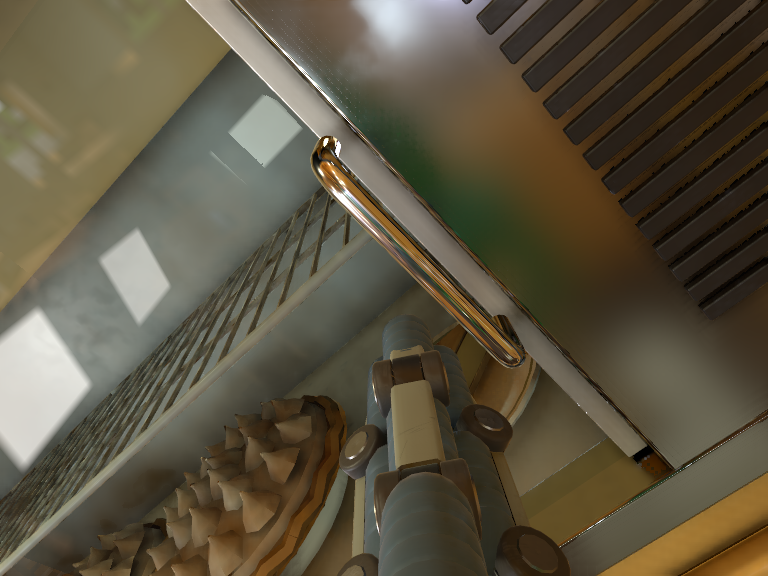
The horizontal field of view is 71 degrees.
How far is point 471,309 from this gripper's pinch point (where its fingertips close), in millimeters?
40

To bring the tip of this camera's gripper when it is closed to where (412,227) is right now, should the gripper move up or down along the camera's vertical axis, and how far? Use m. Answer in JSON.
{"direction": "up", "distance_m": 0.053}

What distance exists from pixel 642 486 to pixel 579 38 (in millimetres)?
215

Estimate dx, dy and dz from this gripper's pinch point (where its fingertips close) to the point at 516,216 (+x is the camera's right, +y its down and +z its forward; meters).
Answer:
(0.042, -0.055, 0.035)

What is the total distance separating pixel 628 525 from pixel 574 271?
0.15 metres

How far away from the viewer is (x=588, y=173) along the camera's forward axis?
202 mm

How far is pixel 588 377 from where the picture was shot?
9.46 inches

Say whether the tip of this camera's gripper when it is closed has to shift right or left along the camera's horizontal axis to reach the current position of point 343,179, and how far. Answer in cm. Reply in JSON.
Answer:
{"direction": "left", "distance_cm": 2.3}

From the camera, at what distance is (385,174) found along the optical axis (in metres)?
0.22

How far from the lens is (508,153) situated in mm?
198

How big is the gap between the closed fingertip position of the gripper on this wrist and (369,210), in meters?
0.06

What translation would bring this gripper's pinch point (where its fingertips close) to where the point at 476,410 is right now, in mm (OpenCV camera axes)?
(16, 6, -26)

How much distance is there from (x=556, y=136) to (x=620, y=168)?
0.089 feet

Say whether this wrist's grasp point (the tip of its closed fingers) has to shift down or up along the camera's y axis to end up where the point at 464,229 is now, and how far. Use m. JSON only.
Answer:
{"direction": "up", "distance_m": 0.050}

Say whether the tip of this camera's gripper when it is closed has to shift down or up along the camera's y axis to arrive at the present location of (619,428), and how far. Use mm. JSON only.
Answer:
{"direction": "down", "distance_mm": 45}

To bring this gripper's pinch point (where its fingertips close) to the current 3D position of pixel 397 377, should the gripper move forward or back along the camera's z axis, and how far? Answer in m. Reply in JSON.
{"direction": "back", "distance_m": 0.040}

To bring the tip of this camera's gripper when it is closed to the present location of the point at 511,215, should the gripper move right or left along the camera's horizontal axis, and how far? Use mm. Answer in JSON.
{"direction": "right", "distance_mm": 40}

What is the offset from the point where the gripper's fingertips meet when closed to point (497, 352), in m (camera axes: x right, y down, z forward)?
(0.034, -0.003, 0.034)

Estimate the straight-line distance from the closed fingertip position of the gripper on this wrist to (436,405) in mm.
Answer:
43

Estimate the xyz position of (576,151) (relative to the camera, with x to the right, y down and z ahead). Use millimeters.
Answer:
(71, -50, 199)
